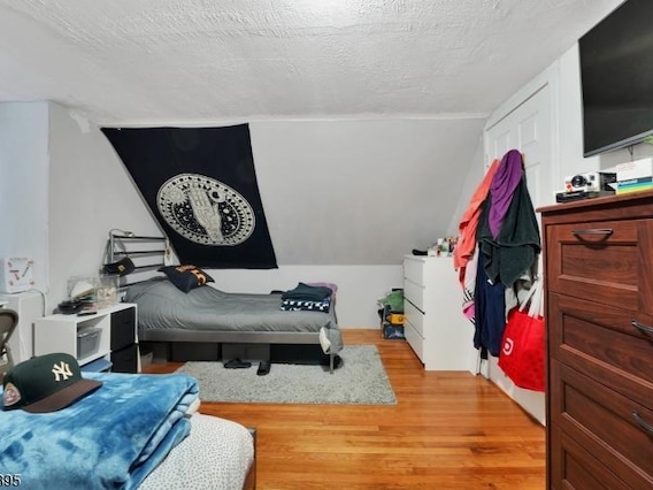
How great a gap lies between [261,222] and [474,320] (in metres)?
2.64

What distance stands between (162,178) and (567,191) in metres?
3.67

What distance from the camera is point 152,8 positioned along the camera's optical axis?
1.46m

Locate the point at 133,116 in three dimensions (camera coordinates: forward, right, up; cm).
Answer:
(281, -178, 119)

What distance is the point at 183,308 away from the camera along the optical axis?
310 cm

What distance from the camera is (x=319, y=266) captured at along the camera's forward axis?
450cm

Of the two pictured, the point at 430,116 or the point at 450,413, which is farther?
the point at 430,116

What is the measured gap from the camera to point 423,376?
113 inches

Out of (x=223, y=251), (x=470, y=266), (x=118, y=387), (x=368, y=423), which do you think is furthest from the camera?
(x=223, y=251)

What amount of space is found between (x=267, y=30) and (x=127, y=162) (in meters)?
2.54

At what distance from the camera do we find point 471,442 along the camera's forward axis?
193 cm

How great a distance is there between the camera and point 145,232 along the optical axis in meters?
3.74

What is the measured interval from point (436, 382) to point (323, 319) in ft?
3.84

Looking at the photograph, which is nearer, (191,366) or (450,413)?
(450,413)

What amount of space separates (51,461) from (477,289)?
264 centimetres

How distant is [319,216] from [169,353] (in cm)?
227

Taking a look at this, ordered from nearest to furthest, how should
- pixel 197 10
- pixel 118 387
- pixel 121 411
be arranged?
pixel 121 411, pixel 118 387, pixel 197 10

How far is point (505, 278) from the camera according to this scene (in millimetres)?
2233

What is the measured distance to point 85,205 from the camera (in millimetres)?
2822

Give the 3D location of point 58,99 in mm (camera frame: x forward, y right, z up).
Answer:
(2457, -2171, 1176)

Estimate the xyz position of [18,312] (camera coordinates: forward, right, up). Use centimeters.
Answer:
(221, -224, -49)

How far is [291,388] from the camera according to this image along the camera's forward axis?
2.61 m

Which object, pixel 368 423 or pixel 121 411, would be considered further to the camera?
pixel 368 423
